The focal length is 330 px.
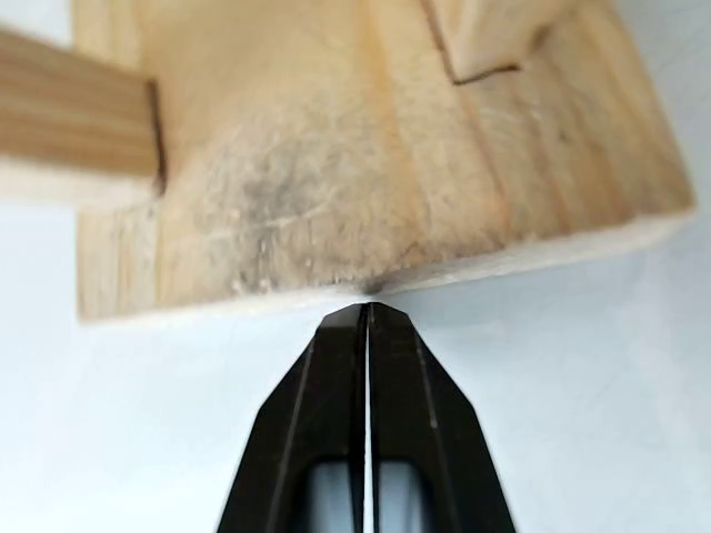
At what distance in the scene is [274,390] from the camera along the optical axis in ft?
0.208

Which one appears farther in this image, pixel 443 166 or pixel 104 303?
pixel 104 303

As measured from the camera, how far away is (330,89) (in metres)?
0.083

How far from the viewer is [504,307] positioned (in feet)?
0.309

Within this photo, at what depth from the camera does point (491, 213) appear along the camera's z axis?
0.221ft

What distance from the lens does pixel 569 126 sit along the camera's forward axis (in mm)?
63

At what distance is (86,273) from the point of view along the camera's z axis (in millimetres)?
114

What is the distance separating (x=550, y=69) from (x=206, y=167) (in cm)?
8.7

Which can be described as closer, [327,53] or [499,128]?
[499,128]

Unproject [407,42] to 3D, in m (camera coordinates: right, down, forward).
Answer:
(0.010, -0.056, 0.076)

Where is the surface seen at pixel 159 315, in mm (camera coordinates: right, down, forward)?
(-63, 8, 104)

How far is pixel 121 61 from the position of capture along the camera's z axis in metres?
0.115

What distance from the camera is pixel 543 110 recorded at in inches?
2.51

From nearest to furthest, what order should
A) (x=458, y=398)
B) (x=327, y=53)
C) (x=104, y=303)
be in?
(x=458, y=398)
(x=327, y=53)
(x=104, y=303)

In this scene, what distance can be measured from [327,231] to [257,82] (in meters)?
0.050

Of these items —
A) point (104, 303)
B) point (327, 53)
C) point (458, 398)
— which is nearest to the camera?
point (458, 398)

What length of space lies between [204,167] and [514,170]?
0.268 ft

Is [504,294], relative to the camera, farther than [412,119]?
Yes

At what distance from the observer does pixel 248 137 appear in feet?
0.299

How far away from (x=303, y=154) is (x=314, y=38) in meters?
0.033

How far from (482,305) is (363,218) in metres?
0.044

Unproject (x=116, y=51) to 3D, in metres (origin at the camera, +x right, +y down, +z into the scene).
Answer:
(-0.086, -0.084, 0.117)

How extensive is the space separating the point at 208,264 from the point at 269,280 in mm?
21
